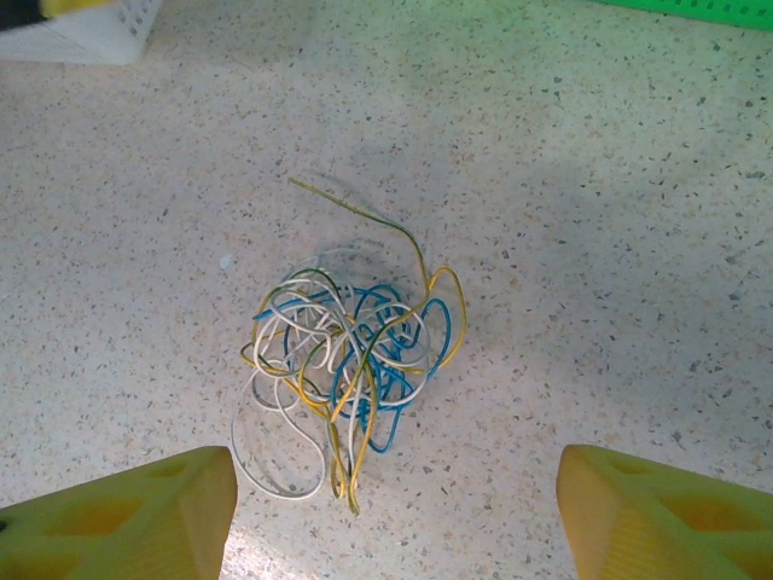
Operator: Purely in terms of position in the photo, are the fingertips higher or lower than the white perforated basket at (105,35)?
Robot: Lower.
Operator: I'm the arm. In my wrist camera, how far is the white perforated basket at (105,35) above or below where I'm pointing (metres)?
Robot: Up by 0.090 m.
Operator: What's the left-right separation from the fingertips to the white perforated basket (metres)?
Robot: Left by 0.197 m.
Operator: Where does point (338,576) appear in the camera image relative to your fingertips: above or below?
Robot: Below.
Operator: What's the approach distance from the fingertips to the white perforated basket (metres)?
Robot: Roughly 0.298 m.
